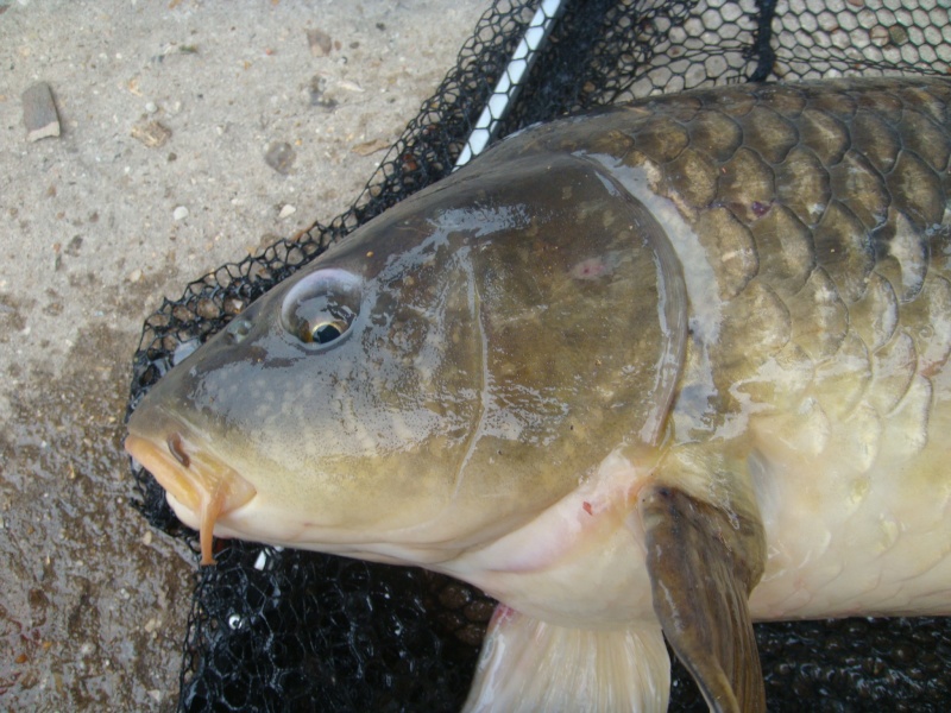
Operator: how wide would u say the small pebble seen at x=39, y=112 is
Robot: About 0.011 m across.
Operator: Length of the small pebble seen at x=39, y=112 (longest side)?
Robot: around 0.019 m
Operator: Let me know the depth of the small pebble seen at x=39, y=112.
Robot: Its depth is about 0.383 m.
